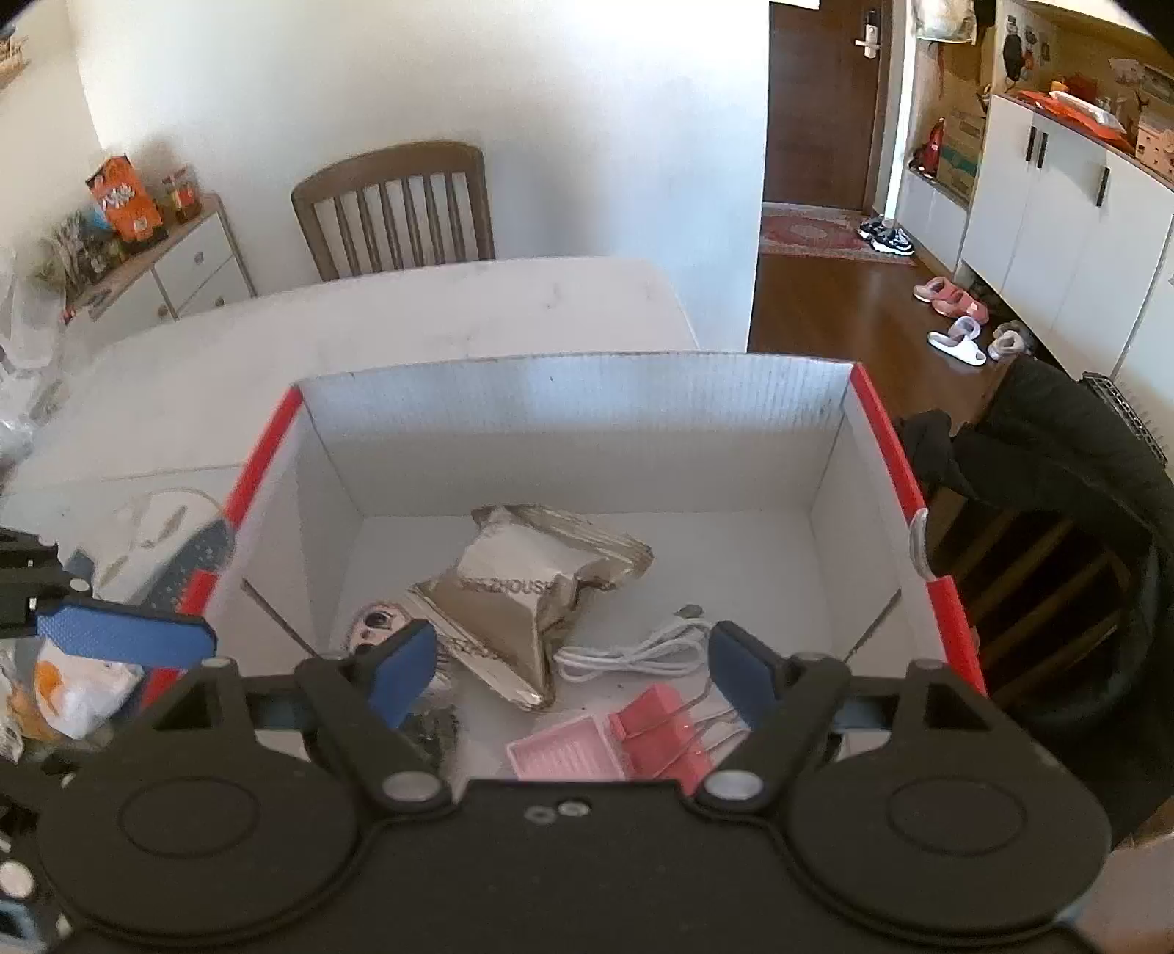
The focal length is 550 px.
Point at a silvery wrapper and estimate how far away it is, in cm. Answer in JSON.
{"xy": [507, 604], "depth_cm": 23.8}
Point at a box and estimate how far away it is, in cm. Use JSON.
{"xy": [764, 478], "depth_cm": 28.1}
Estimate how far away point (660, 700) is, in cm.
21.5
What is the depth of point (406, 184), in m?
1.02
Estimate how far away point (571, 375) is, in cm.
24.1
